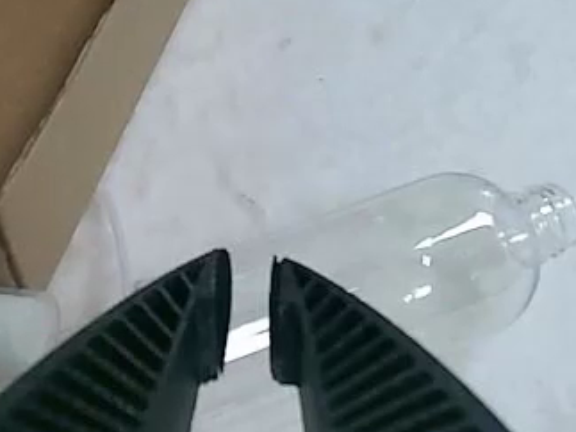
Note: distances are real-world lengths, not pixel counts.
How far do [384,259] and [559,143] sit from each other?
75 millimetres

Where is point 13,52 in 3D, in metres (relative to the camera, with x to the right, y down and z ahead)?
(-0.091, -0.054, 0.263)

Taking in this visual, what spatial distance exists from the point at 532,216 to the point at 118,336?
0.518 ft

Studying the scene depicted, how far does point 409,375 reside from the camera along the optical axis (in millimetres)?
105

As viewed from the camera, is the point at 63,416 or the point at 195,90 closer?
the point at 63,416

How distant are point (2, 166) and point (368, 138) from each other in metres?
0.111

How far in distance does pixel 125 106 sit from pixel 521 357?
0.437 ft

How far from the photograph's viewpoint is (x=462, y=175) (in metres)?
0.243

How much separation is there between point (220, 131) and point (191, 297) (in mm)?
133

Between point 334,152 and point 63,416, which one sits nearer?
point 63,416

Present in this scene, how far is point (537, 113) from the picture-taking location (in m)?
0.264

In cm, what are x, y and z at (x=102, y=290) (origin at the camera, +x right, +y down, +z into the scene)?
(-5.0, 2.0, 21.9)

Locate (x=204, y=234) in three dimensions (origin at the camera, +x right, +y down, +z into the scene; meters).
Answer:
(-0.024, 0.005, 0.230)

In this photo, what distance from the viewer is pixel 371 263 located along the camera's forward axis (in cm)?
22.8

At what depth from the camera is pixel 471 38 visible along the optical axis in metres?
0.281

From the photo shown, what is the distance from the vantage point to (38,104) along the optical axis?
252 mm

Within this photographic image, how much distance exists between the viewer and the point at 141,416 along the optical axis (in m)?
0.097

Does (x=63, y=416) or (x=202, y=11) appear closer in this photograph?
(x=63, y=416)

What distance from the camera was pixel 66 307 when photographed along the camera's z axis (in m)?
0.215

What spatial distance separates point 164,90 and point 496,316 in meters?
0.124

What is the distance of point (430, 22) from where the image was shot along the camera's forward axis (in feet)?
0.932
